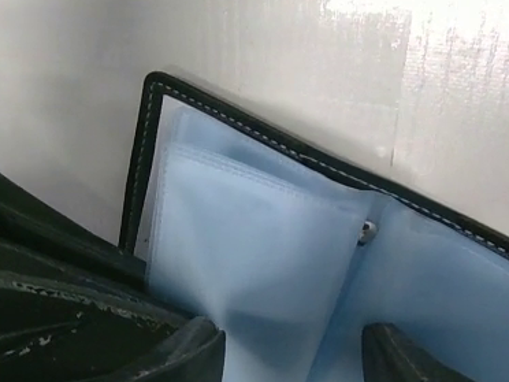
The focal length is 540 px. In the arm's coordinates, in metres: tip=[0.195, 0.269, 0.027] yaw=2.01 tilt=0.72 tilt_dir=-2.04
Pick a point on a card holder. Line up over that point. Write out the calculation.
Card holder: pixel (272, 238)
Going straight down, the gripper lands at: (292, 332)
Error right in the image ≈ -0.003 m
Error up in the image ≈ 0.028 m
Image right, in the arm's axes = (cos(yaw), sin(yaw)) = (cos(2.01), sin(2.01)) = (-0.425, 0.905)
Image up, in the arm's axes = (-sin(yaw), cos(yaw)) = (-0.905, -0.425)
Move = error right · image right + error up · image up = -0.003 · (-0.425, 0.905) + 0.028 · (-0.905, -0.425) = (-0.024, -0.015) m
Goal = tip + move = (0.195, 0.269) + (-0.024, -0.015) = (0.171, 0.254) m
Distance to move = √((-0.024)² + (-0.015)²) = 0.028 m
Lined up already (within 0.02 m)? 0.028 ≥ 0.02, so no
